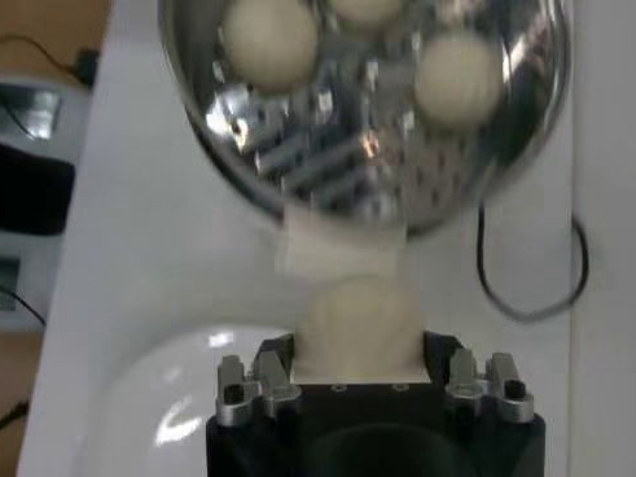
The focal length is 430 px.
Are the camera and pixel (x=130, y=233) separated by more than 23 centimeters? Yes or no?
Yes.
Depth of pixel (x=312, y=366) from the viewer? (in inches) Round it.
9 inches.
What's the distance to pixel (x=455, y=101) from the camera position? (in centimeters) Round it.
35 centimeters.
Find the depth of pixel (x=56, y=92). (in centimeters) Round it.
103 centimeters.
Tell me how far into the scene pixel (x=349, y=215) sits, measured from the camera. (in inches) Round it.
14 inches.
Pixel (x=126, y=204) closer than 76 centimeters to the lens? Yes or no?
Yes.
